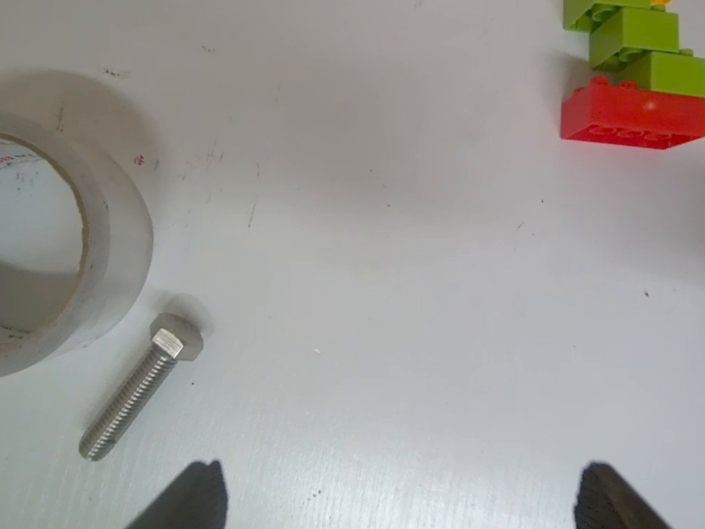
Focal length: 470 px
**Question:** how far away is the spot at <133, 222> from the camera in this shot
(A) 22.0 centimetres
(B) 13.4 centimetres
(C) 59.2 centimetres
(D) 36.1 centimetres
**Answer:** A

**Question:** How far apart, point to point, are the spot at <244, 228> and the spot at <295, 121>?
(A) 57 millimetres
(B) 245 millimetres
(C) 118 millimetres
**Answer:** A

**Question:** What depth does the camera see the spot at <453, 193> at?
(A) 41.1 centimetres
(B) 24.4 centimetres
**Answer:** B

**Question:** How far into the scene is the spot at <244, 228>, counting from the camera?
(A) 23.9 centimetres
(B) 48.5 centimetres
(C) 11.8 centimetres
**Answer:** A

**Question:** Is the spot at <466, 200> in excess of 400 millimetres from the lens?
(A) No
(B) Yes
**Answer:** A

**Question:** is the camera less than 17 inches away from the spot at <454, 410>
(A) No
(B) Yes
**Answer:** B

